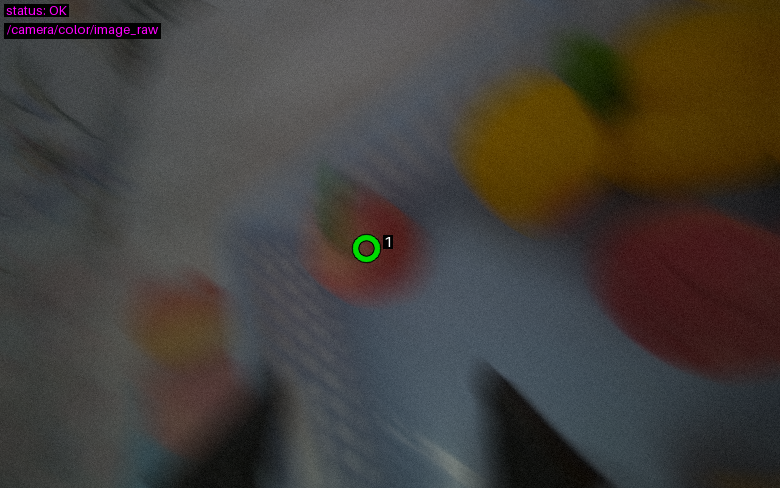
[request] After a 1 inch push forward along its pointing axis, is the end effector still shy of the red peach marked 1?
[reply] yes
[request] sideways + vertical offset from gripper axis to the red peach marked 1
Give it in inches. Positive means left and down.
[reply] 0.4, -0.6
